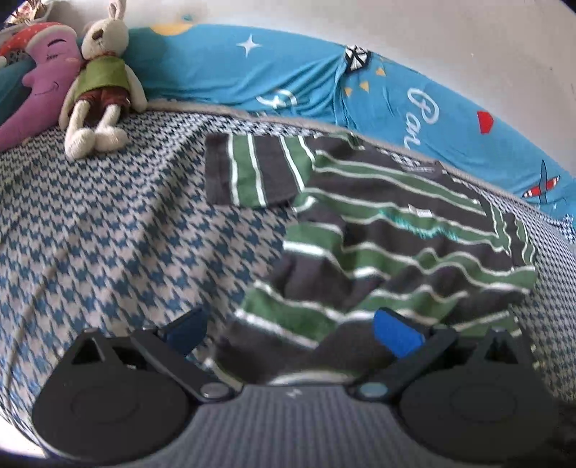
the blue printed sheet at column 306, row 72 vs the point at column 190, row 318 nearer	the point at column 190, row 318
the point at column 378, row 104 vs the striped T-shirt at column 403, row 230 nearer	the striped T-shirt at column 403, row 230
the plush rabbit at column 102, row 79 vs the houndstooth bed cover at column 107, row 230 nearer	the houndstooth bed cover
